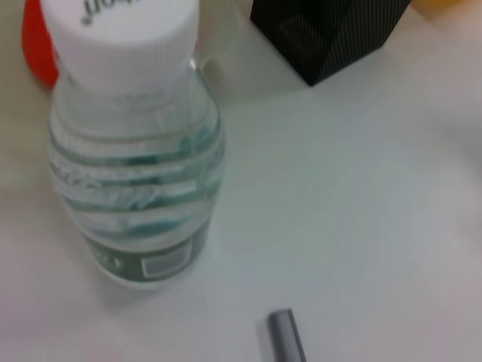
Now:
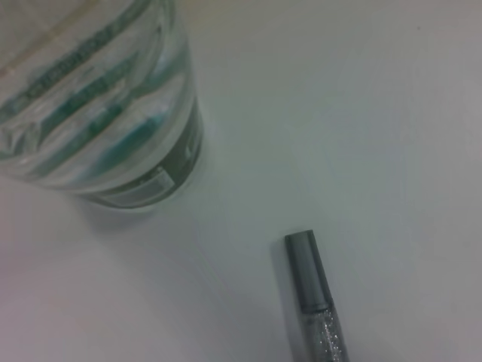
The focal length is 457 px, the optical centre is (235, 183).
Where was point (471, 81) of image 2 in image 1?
[407, 196]
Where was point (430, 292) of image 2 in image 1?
out of view
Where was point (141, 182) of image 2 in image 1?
[176, 249]
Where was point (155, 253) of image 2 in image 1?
[159, 327]
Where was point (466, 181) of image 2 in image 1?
[409, 272]
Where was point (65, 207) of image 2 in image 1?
[82, 285]
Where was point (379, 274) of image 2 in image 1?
[347, 348]
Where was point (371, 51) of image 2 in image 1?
[331, 171]
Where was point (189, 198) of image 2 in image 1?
[189, 280]
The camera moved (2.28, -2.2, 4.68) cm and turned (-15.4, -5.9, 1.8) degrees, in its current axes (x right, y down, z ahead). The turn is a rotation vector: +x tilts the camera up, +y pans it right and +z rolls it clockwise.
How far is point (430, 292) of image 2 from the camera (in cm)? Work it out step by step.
Same point in image 1: out of view, so can't triangulate
Estimated depth ~ 20.2 cm
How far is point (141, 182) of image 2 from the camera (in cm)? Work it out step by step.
Same point in image 1: (176, 249)
Lens distortion: small
Without the rotation = (176, 249) rotated by (15.4, 5.9, -1.8) degrees = (224, 126)
Parallax in x = 224 - 141 = 83 px
Pixels from centre = 224 - 235 = -11 px
Depth = (focal length * move right - pixels from centre * move ahead) / parallax = (457 * 2.28 - (-11) * 4.68) / 83 = (1041.96 - (-51.48)) / 83 = 1093.44 / 83 = 13.2 cm
